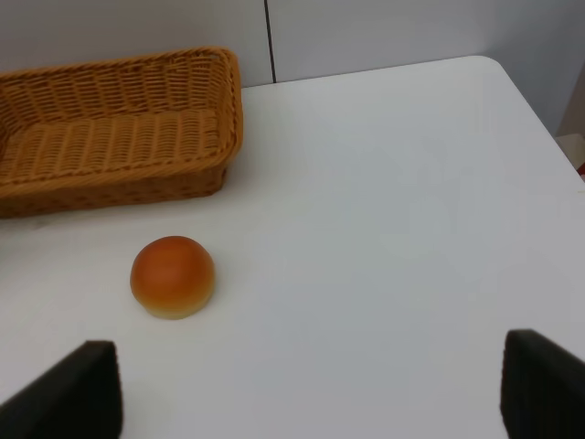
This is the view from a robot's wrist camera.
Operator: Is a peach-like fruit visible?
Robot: Yes.
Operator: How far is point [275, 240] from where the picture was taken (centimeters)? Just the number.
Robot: 49.7
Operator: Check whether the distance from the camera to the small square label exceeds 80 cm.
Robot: Not in this picture.
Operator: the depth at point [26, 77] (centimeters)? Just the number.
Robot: 59.0
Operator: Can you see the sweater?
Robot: No.
